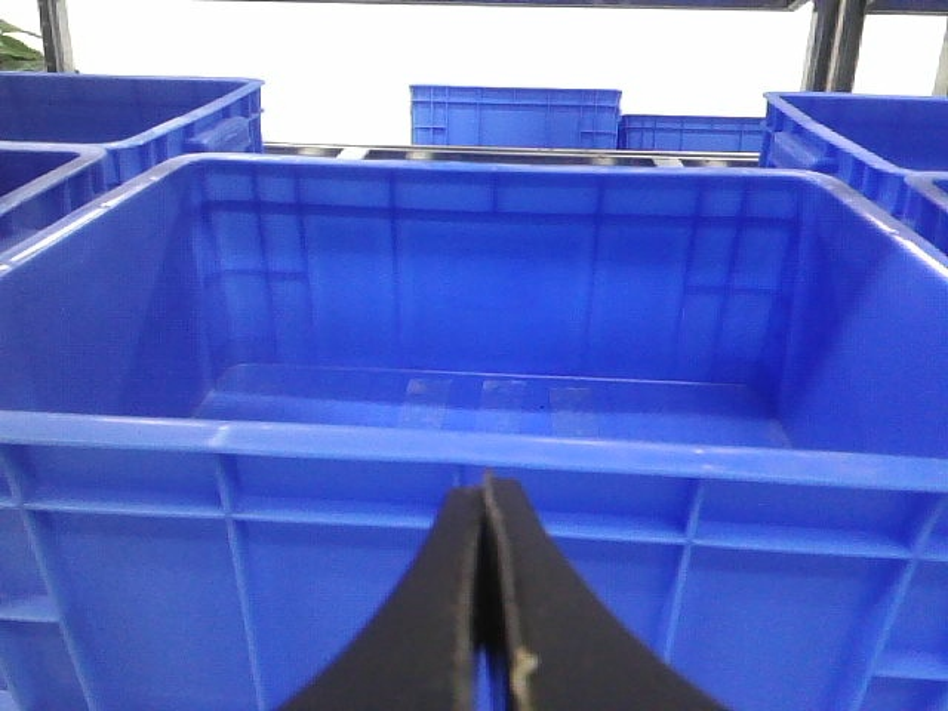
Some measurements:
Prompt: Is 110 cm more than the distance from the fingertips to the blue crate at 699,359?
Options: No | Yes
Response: Yes

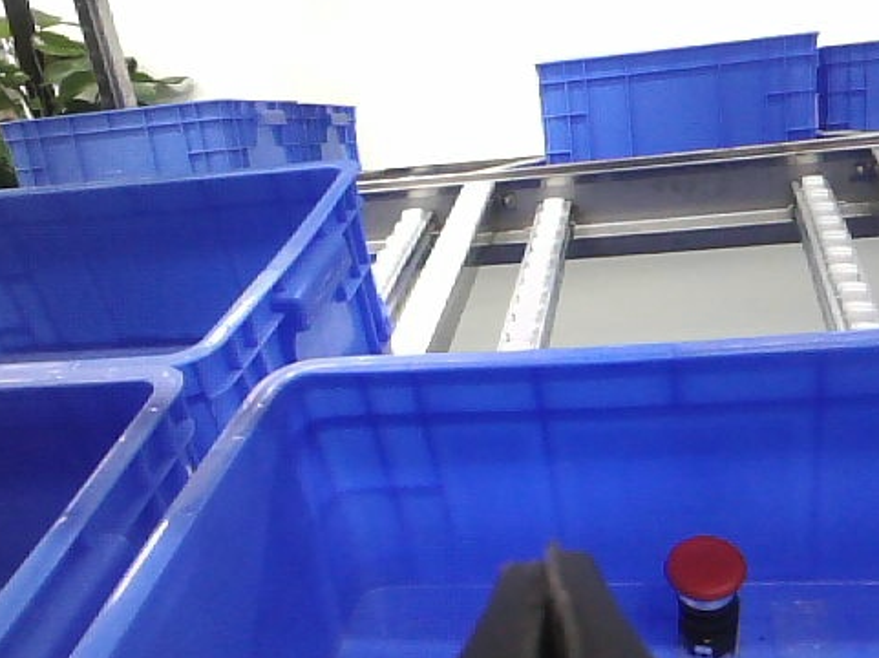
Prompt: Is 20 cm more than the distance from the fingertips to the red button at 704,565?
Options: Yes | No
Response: No

